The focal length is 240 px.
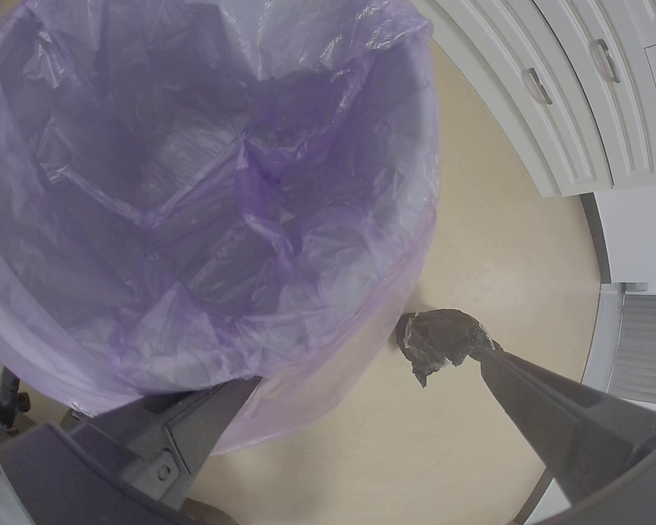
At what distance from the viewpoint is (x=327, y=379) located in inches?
12.79

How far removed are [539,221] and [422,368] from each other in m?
0.710

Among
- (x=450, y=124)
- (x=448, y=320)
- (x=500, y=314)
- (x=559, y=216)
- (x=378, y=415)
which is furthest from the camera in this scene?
(x=559, y=216)

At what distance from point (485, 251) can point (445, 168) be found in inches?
8.58

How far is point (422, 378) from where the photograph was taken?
30.3 centimetres

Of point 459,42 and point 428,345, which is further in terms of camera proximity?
point 459,42

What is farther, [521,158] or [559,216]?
[559,216]

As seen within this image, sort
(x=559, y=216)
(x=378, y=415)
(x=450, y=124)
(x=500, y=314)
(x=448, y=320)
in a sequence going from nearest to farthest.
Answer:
(x=448, y=320), (x=378, y=415), (x=450, y=124), (x=500, y=314), (x=559, y=216)

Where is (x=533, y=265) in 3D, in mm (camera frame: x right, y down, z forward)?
(644, 26, 575)

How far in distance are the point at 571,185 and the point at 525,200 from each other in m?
0.172

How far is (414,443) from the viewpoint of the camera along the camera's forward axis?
410 millimetres

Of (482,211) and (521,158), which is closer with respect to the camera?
(482,211)

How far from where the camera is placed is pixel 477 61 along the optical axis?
0.389m

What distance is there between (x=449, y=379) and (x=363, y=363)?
0.776 feet

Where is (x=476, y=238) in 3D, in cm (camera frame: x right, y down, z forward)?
(32.4, -4.7, 45.1)

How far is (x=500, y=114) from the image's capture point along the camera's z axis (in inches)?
18.51

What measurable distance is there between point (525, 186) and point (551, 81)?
0.338 m

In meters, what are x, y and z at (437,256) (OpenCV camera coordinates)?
(0.202, -0.008, 0.407)

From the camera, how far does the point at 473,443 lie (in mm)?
502

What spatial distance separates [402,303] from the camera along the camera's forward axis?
369 mm

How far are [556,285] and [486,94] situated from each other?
0.781 m

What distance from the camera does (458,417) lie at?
462 mm

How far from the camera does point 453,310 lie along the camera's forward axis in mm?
286
